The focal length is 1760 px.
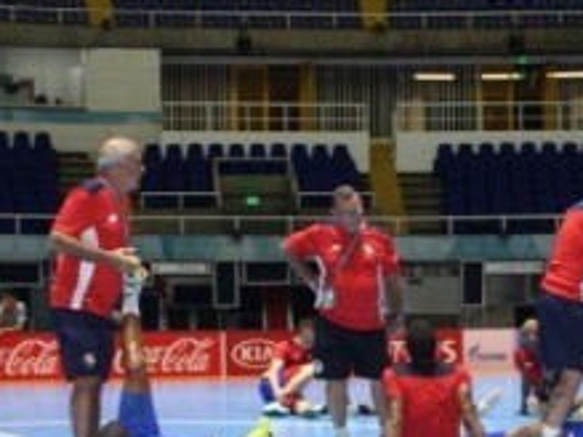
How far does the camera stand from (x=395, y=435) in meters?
11.3

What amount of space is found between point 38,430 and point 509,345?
19211mm

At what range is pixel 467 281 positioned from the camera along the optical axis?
3936 cm

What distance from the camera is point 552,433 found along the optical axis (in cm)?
1325

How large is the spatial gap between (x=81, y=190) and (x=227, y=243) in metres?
26.9

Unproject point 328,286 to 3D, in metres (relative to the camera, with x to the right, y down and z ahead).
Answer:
(0.28, 0.50, 13.03)

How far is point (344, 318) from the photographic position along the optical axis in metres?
13.0

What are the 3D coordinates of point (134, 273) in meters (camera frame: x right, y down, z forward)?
(-0.96, 0.33, 10.75)

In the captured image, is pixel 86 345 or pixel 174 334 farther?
pixel 174 334

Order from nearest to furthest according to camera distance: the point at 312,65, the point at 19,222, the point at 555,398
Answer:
the point at 555,398, the point at 19,222, the point at 312,65

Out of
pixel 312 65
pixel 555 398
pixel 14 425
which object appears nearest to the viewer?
pixel 555 398

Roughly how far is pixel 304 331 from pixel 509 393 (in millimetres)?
5474

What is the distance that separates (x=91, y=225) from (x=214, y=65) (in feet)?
114

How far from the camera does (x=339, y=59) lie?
148 feet

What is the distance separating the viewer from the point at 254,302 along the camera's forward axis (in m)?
38.9

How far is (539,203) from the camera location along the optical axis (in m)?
41.2

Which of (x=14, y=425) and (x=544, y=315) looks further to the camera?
(x=14, y=425)

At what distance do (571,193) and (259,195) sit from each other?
7429mm

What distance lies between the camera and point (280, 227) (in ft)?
128

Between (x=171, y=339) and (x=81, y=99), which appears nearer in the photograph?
(x=171, y=339)

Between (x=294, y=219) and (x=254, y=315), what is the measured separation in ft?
7.56

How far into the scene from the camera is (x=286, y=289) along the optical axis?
38920mm

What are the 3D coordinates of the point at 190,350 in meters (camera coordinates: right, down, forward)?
(-1.86, 2.42, 32.23)
